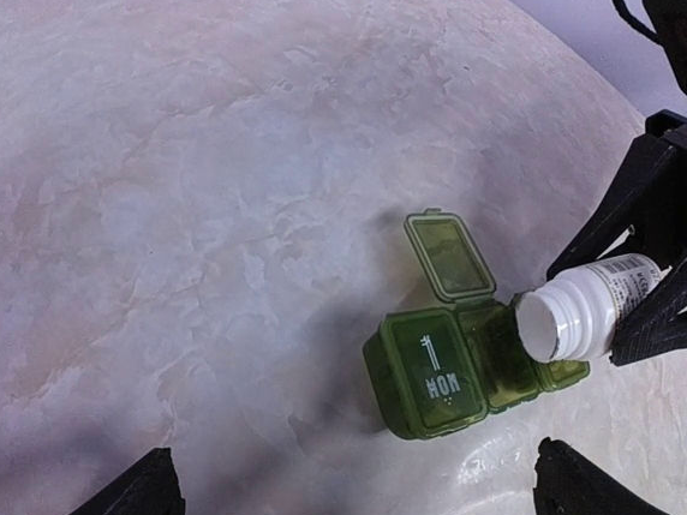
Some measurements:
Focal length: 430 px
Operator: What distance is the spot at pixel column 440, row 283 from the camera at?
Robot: That's 15.2 cm.
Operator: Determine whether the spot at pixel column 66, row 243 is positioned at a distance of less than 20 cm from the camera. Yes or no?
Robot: Yes
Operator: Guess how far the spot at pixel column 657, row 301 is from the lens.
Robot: 11.1 cm or so.
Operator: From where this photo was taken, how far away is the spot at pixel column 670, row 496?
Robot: I'd say 15.5 cm.
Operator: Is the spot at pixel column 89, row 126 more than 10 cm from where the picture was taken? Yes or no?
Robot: Yes
